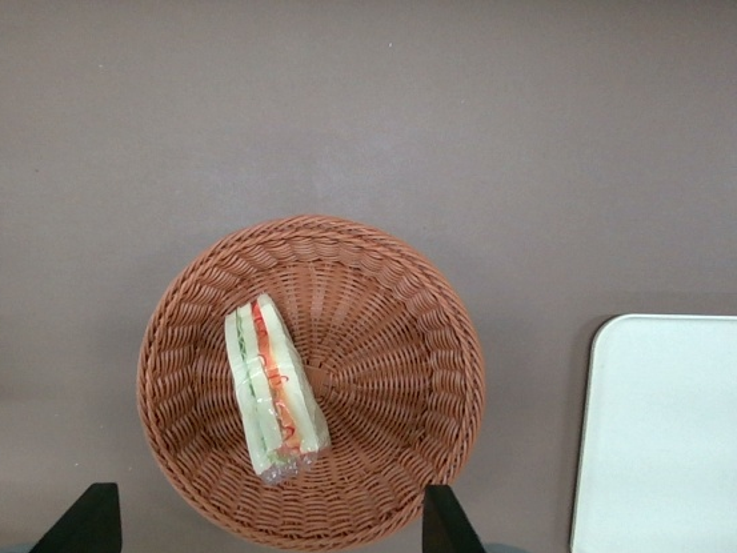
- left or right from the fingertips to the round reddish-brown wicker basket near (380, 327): right
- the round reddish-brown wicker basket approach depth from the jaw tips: 30.7cm
